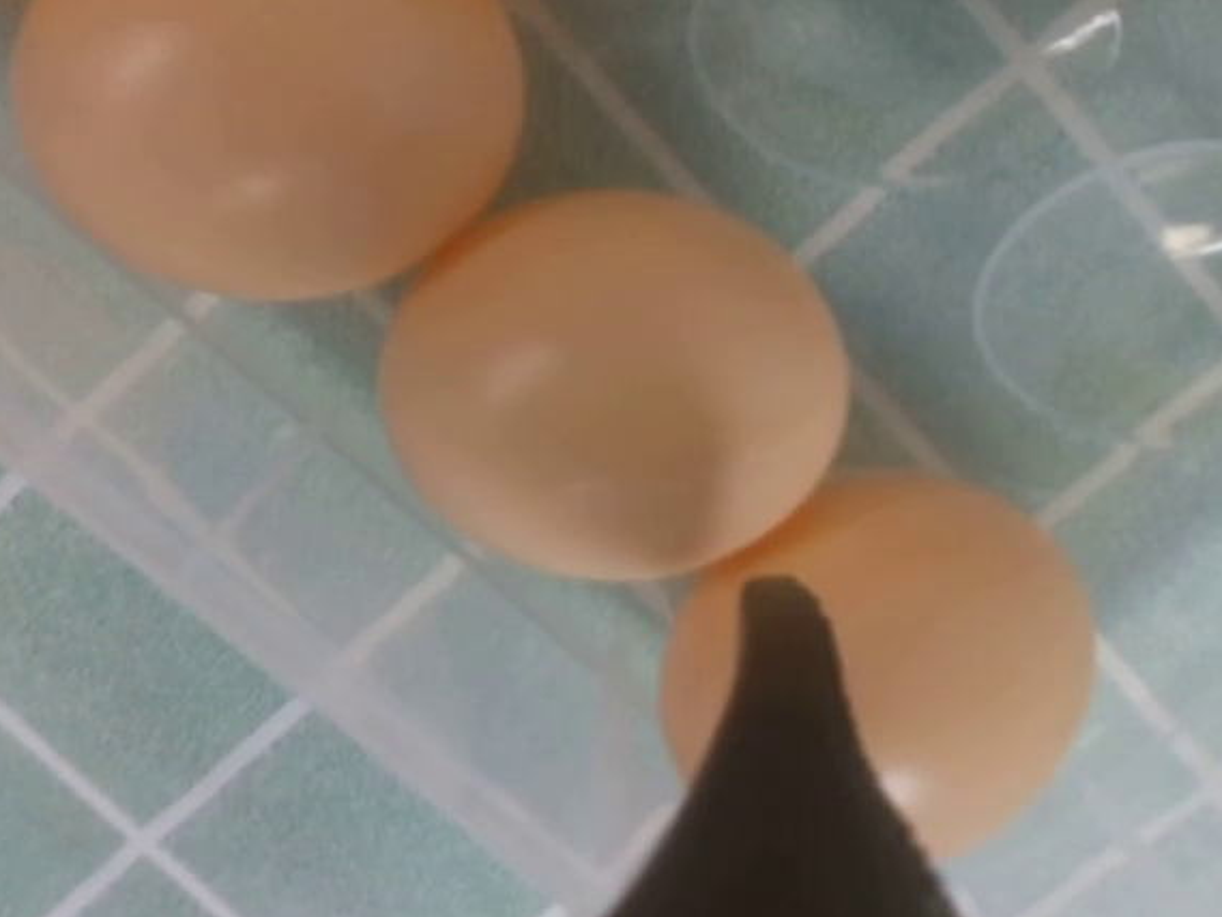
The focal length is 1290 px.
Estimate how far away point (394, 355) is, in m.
0.140
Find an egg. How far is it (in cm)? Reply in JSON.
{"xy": [267, 86], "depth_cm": 12.4}
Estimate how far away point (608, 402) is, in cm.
12.9
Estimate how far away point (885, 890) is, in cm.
6.5
